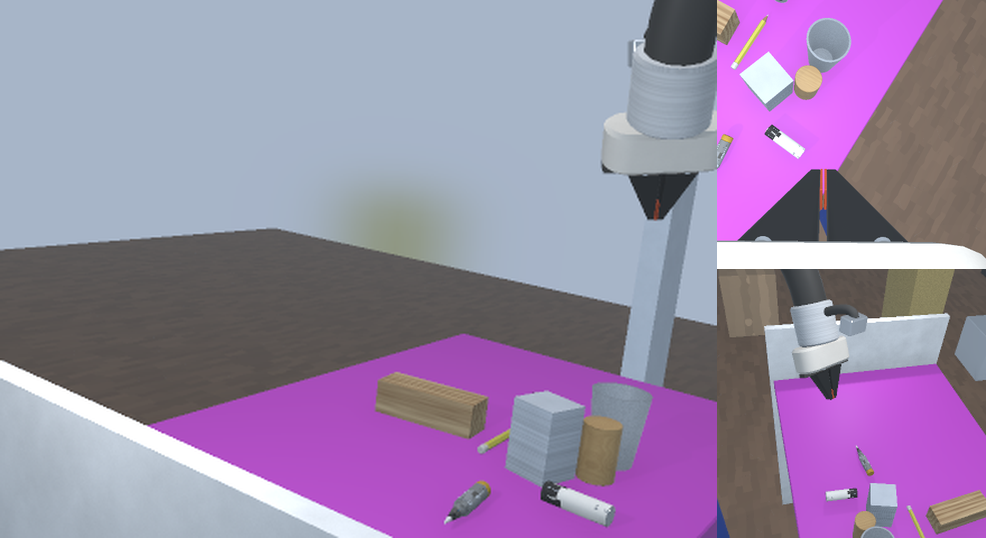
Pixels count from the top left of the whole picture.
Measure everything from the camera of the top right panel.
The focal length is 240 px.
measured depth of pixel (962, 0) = 54 in
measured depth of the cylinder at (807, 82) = 14 in
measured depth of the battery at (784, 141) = 15 in
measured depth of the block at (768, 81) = 13 in
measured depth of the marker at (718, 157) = 14 in
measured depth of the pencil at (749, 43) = 16 in
